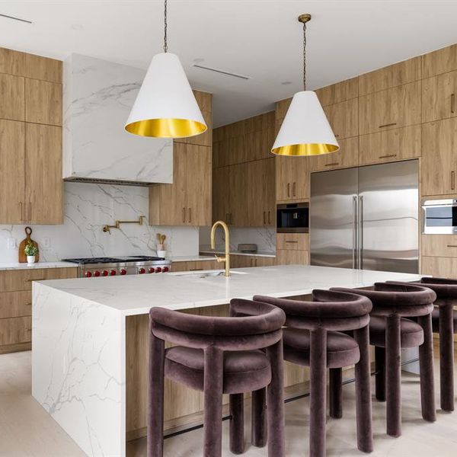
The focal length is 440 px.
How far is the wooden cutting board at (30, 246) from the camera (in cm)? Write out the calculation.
Opposite edges: (27, 226), (26, 263)
True size ≈ 37.1 cm
Size in pixels = √((27 - 26)² + (263 - 226)²) = 37 px
Distance from the camera = focal length × true size / size in pixels = 440 × 37.1 / 37 = 441.2 cm
